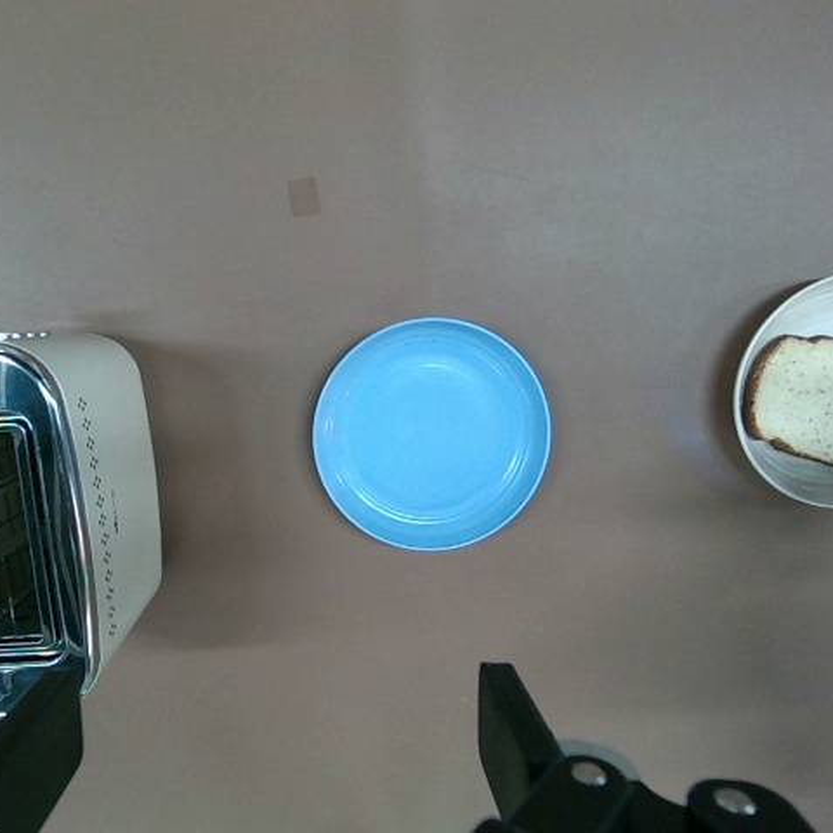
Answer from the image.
If you stood behind the camera looking the way it points, which hand would be on the side of the toaster: right or left? -> left
Which side of the toaster do I put my fingers on to slide it farther from the gripper, right or left, in the camera view? -> right
